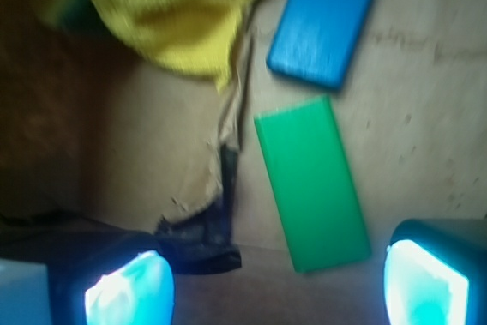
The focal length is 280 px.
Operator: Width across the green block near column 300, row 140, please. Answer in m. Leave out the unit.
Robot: 0.029
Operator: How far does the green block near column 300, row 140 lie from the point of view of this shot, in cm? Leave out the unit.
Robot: 10.4
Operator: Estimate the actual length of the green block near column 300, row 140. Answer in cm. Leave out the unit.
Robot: 6.0
